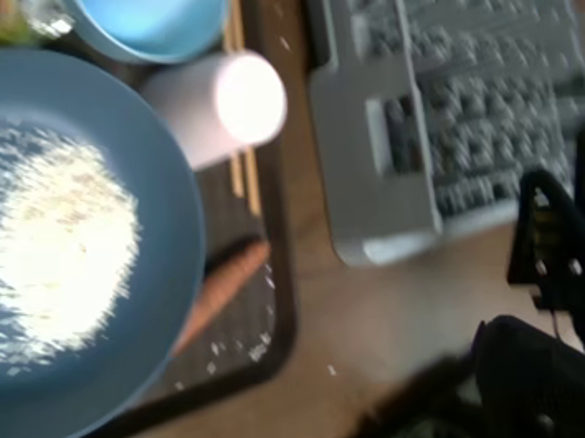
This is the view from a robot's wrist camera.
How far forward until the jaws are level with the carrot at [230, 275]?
22.8 cm

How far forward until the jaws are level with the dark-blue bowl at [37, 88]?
22.6 cm

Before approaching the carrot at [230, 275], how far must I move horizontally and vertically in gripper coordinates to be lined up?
Right by 0.6 cm; down by 16.9 cm

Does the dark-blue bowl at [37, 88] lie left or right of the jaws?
Left

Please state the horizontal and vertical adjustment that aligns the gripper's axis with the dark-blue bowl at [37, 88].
Left by 10.7 cm; down by 3.1 cm

